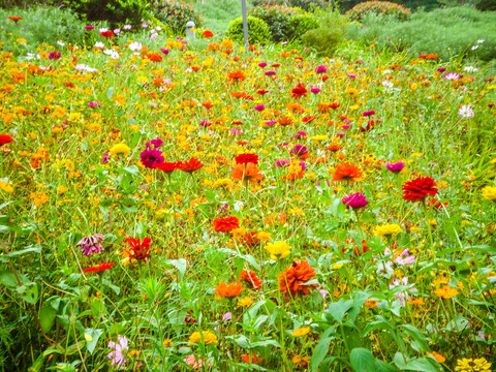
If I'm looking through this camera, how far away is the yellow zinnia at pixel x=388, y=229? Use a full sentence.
The scene depth at the yellow zinnia at pixel x=388, y=229 is 46.8 inches.
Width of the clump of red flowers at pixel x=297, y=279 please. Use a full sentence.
The width across the clump of red flowers at pixel x=297, y=279 works out to 2.8 inches.
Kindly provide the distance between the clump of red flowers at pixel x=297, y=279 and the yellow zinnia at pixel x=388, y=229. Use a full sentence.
The segment joining the clump of red flowers at pixel x=297, y=279 and the yellow zinnia at pixel x=388, y=229 has a length of 9.4 inches.
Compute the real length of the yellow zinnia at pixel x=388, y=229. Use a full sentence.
Along its longest axis, the yellow zinnia at pixel x=388, y=229 measures 2.3 inches.
